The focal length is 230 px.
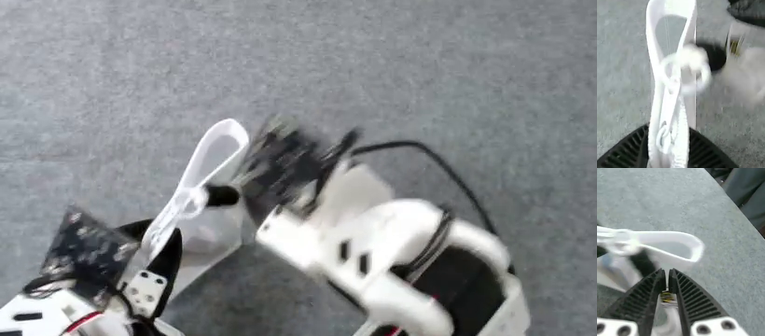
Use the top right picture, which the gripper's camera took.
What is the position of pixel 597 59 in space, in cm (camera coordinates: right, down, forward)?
(-14.4, -4.1, 39.4)

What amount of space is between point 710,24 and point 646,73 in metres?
0.15

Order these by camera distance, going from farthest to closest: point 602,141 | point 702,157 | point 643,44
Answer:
point 643,44 > point 602,141 > point 702,157

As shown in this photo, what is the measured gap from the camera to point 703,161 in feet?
0.32

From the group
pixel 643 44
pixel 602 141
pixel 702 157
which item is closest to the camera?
pixel 702 157

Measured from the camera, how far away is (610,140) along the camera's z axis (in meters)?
0.32

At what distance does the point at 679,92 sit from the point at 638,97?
0.809ft

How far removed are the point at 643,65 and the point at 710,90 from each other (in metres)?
0.12

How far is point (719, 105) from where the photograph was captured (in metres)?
0.34

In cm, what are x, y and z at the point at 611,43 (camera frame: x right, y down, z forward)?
(-12.5, -7.2, 41.1)

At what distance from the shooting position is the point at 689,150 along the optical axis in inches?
4.15

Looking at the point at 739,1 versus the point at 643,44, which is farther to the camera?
the point at 643,44

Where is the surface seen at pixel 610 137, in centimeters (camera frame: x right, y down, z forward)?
(-10.0, 7.6, 32.4)

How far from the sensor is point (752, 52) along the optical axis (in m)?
0.38

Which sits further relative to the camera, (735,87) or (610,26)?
(610,26)

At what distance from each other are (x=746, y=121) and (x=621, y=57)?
0.743 ft

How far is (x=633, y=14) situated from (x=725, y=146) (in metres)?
0.29

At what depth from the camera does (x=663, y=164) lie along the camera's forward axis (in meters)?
0.11

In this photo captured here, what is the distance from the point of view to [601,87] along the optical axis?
1.200 ft

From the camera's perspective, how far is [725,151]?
0.30 metres

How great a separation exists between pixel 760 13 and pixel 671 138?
0.07 m

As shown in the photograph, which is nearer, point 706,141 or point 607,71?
point 706,141

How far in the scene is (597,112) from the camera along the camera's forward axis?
1.129ft
